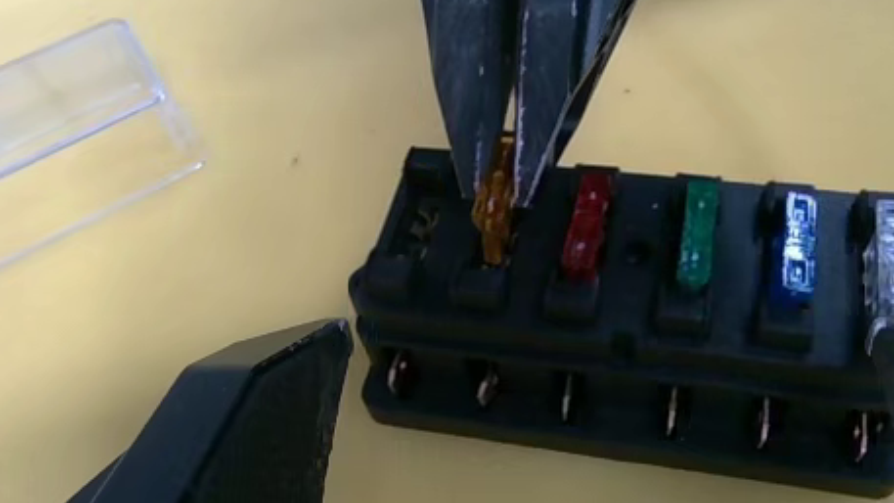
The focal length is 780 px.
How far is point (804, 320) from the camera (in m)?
0.114
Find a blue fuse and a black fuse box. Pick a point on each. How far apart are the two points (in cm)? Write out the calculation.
Blue fuse: at (795, 265), depth: about 11.7 cm
Black fuse box: at (724, 380), depth: about 11.8 cm
Gap in the image plane: about 2.0 cm
Depth gap = 11.8 - 11.7 = 0.1 cm
Total distance = sqrt(gap in the image plane^2 + depth gap^2) = sqrt(2.0^2 + 0.1^2) = 2.0 cm
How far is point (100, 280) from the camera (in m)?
0.167
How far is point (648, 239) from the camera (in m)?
0.127
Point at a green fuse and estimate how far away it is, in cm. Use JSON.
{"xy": [695, 269], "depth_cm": 11.7}
